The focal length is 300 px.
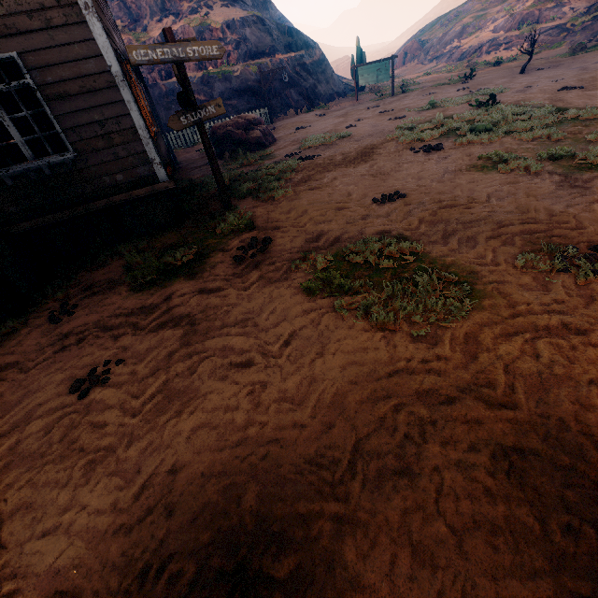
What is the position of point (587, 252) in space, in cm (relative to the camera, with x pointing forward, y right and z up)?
(345, 332, 53)

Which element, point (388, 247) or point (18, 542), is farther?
point (388, 247)

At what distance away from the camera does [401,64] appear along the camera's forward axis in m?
44.3

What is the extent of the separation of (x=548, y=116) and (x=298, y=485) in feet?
37.8

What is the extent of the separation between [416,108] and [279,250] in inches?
516

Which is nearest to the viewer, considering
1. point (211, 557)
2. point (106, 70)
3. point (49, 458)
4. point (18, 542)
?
point (211, 557)

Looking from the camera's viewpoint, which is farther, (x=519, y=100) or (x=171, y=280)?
(x=519, y=100)

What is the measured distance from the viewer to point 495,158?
6.42 m

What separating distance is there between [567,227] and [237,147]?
12.3 metres

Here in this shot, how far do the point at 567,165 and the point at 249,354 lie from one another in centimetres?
670

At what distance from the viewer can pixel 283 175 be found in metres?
8.31

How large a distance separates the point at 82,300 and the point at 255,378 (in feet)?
12.7

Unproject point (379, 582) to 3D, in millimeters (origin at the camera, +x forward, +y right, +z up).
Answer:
(1594, 431, -1512)

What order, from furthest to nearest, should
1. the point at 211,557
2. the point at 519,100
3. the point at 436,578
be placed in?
the point at 519,100 → the point at 211,557 → the point at 436,578

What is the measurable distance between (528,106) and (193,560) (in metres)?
14.1

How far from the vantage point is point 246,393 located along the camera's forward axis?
2.71m

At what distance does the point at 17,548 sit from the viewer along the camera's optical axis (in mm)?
2043

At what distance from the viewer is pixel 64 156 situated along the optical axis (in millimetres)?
5406

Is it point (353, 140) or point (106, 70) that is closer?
point (106, 70)

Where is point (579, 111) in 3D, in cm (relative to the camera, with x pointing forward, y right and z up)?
(789, 741, 495)

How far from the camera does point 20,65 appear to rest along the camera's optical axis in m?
4.73

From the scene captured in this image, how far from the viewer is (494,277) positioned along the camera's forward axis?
3410 millimetres

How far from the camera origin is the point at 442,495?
1.85m
